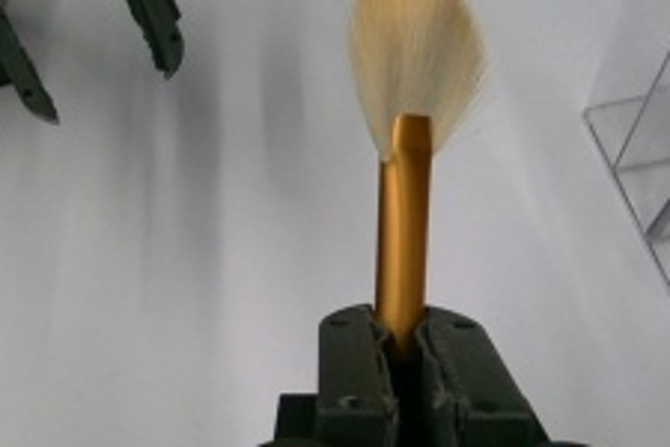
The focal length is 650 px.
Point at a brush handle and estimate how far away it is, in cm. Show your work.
Pixel: (406, 168)
Endpoints: (395, 356), (409, 117)
Size in the image = √((409 − 395)² + (356 − 117)²) = 239 px
True size ≈ 3.6 cm
Depth = focal length × true size ÷ size in the image = 650 × 3.6 ÷ 239 = 9.8 cm
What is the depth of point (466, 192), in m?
0.313
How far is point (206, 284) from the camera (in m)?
0.301
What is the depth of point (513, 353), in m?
0.274
